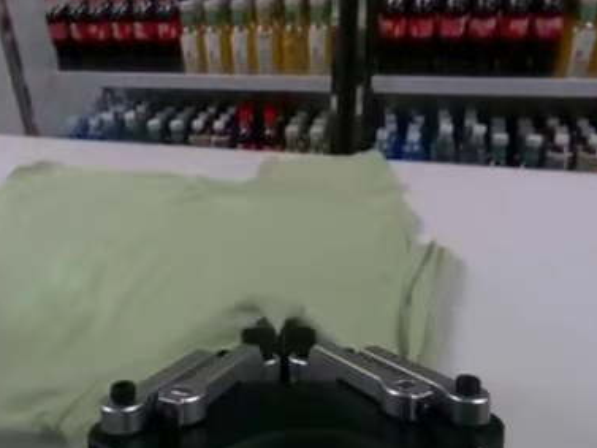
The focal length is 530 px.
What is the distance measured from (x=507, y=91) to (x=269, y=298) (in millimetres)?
1068

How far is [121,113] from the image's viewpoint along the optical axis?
1625 millimetres

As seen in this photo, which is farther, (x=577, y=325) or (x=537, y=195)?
(x=537, y=195)

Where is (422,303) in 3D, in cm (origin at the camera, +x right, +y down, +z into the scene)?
(10.0, 6.5, 43.8)

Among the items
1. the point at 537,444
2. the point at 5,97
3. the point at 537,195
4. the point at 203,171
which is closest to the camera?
the point at 537,444

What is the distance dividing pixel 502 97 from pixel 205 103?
0.92m

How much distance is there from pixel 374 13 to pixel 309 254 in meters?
0.98

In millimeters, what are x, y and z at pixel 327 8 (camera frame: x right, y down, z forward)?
(71, -551, 1346)

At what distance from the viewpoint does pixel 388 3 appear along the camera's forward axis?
129.0 centimetres

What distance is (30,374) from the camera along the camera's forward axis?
37.8cm

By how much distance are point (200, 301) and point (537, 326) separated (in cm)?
28.0

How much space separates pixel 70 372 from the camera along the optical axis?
1.252 feet

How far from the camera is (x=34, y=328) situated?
0.43 meters

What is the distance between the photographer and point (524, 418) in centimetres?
35.5

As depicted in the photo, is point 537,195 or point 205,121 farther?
point 205,121

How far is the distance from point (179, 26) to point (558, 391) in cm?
135.7

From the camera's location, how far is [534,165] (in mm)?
1378

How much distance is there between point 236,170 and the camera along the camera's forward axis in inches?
27.65

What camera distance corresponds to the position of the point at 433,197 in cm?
62.3

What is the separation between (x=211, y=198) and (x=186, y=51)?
3.175ft

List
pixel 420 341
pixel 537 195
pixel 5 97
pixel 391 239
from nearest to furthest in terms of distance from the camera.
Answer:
pixel 420 341 < pixel 391 239 < pixel 537 195 < pixel 5 97

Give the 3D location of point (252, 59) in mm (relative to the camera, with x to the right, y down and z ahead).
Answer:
(-128, -451, 1432)

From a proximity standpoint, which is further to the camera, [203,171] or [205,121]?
[205,121]
